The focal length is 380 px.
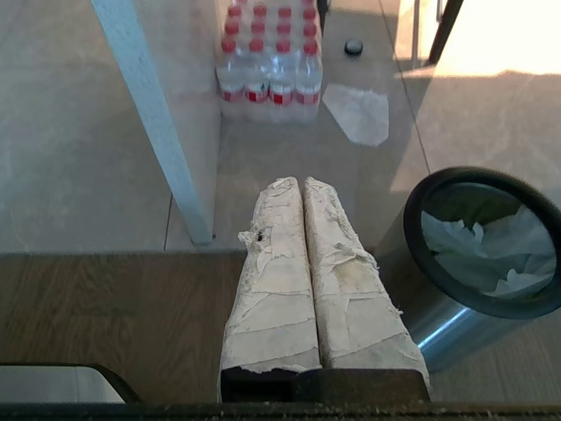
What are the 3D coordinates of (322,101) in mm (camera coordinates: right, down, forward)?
(117, -305, 1061)

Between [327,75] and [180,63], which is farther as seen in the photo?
[327,75]

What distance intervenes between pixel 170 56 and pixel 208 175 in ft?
1.034

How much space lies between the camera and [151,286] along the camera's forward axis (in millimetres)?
765

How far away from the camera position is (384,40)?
3.986 feet

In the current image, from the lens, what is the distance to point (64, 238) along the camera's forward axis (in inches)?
32.12

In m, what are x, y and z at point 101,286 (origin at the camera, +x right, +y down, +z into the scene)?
(-0.370, 0.158, 0.762)

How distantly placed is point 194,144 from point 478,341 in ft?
1.714

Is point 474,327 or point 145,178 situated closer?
point 474,327

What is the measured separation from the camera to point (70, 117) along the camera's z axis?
1002 mm

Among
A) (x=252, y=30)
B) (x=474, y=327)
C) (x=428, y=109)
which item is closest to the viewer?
(x=474, y=327)

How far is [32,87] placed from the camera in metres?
1.063

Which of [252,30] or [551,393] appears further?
[252,30]

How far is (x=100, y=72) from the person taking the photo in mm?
1099

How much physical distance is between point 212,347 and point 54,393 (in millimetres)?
313

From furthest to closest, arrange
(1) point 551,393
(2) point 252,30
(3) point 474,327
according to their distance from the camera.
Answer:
(2) point 252,30
(1) point 551,393
(3) point 474,327

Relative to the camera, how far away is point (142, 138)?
3.173ft

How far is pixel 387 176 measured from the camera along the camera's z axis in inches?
36.36

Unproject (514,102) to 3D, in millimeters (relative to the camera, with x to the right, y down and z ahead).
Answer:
(655, -304, 1071)

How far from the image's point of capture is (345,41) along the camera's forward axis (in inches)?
47.62

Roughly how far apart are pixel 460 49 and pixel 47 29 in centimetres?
133.4

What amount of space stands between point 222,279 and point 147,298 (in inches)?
6.09

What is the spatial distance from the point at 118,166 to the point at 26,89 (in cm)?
43.6
